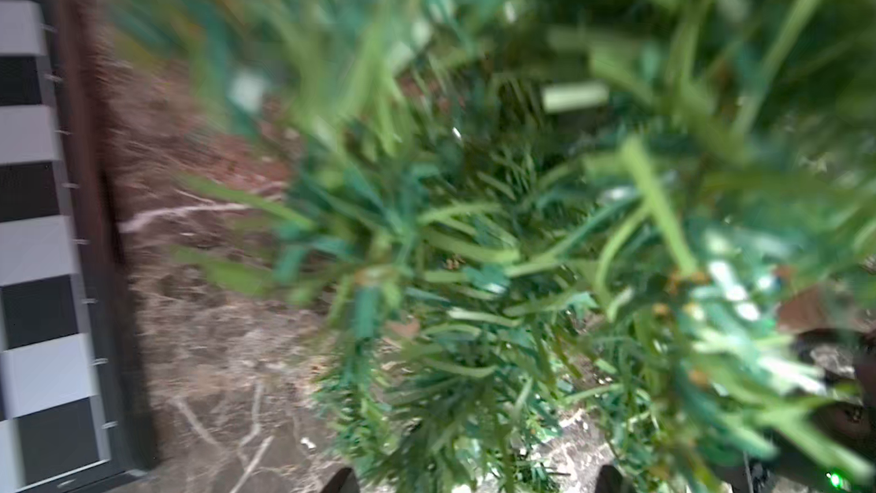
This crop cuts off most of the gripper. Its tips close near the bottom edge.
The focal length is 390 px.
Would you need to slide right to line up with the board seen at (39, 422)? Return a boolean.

false

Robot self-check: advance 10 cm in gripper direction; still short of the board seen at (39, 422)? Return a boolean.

false

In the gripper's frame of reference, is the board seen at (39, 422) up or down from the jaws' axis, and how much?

down: 6.5 cm

